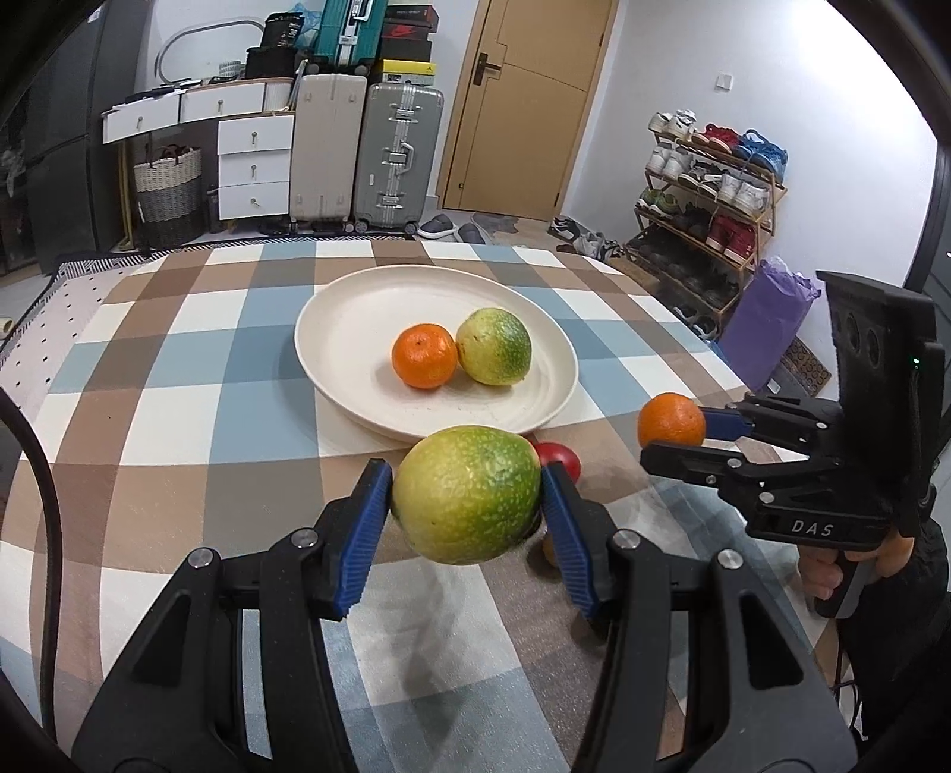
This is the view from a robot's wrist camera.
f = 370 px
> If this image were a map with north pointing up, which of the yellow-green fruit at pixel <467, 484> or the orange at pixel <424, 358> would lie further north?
the orange
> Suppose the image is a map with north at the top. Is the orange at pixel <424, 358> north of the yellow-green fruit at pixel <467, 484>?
yes
